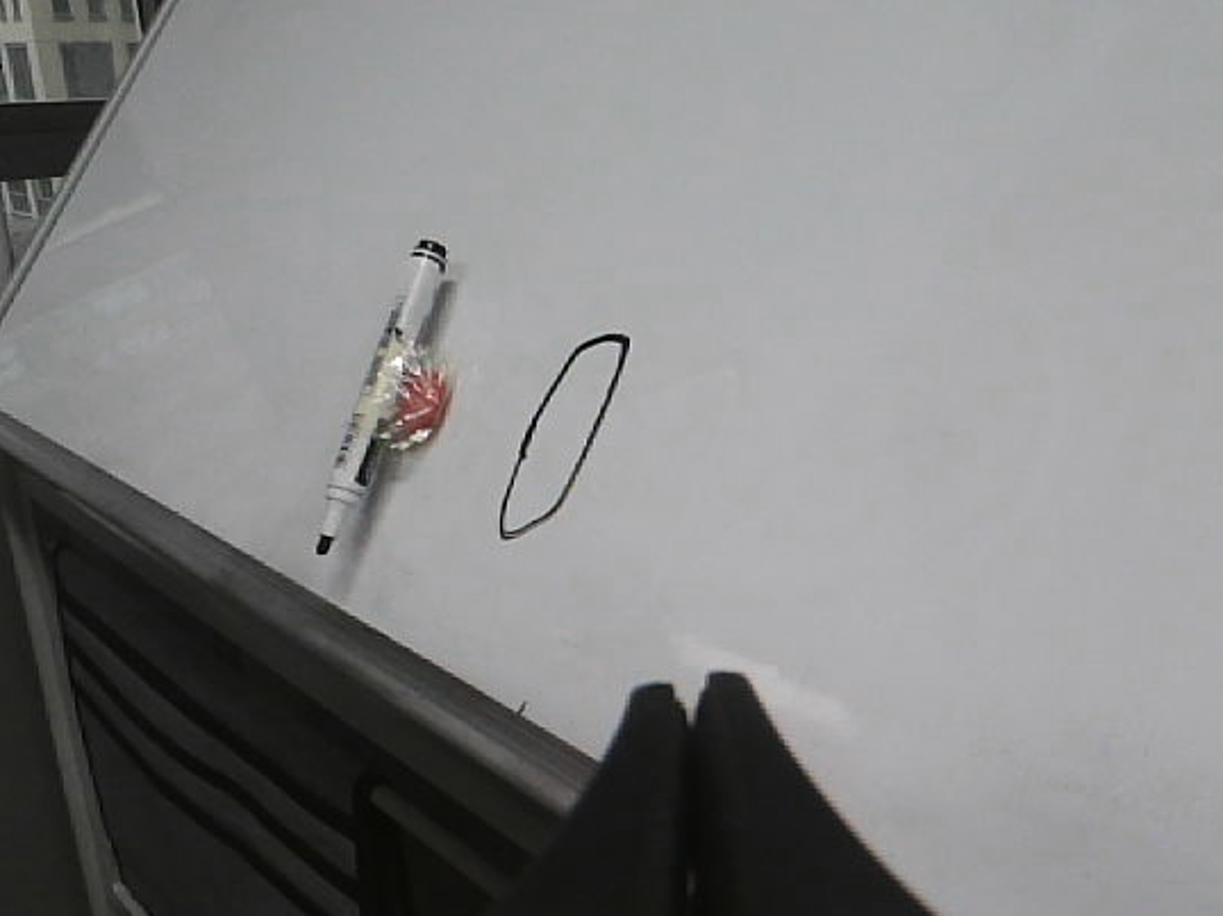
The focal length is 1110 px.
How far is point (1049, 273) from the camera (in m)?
0.320
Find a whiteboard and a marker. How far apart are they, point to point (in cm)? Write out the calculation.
Whiteboard: pixel (996, 255), depth ≈ 33.2 cm
Marker: pixel (360, 451), depth ≈ 44.3 cm
Offset across the image ≈ 23.0 cm
Depth offset = 44.3 - 33.2 = 11.1 cm
Distance = sqrt(offset across the image^2 + depth offset^2) = sqrt(23.0^2 + 11.1^2) = 25.5 cm
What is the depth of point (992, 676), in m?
0.290
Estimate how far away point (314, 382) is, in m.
0.513
